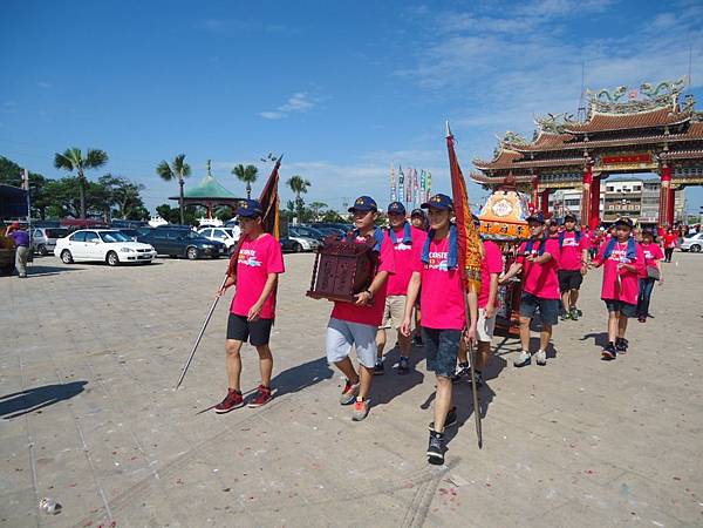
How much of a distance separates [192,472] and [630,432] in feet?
11.3

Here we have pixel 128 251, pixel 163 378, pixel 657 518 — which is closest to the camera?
pixel 657 518

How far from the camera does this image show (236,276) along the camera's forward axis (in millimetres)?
4449

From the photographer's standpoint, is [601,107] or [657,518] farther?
[601,107]

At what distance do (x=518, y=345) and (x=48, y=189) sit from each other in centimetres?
7769

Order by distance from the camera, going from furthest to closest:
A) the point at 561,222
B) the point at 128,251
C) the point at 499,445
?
the point at 128,251 > the point at 561,222 > the point at 499,445

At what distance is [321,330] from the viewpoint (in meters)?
7.49

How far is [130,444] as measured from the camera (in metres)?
3.59

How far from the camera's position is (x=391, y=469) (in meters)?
3.23

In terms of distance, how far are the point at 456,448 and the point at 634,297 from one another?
3.88 metres

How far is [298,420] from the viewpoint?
4.03 m

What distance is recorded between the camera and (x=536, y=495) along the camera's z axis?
2.93 meters

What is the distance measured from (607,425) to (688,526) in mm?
1360

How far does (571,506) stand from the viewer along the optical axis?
2.83 meters

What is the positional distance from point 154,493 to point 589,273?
17.6m

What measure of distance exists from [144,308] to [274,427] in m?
6.29

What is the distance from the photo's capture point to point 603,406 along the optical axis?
437 centimetres

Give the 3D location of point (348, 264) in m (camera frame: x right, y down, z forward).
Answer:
(-0.02, 0.00, 3.91)

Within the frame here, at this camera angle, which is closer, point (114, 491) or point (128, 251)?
point (114, 491)

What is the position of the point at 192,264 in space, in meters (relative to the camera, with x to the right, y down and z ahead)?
(-6.44, 0.02, 18.97)

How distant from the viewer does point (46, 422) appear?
3955 millimetres

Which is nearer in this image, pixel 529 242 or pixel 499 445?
pixel 499 445

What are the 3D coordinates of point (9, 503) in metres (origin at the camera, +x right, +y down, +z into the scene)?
(-2.07, 1.45, 2.83)
